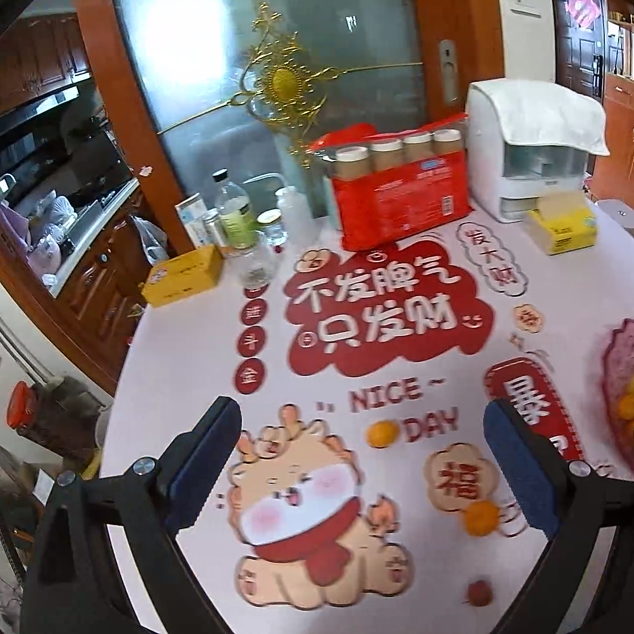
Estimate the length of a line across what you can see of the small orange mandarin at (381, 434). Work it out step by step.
Real size ≈ 3.9 cm
Opposite edges: (365, 434), (399, 434)
Apparent size = 399 - 365 = 34 px
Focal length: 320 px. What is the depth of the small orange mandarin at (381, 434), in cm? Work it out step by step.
Distance = focal length · real size / apparent size = 320 · 3.9 / 34 = 36.7 cm
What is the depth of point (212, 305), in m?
0.573
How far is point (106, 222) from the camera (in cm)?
121.7
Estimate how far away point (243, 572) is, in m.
0.262
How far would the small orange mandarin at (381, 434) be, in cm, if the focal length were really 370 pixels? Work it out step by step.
Distance = focal length · real size / apparent size = 370 · 3.9 / 34 = 42.4 cm
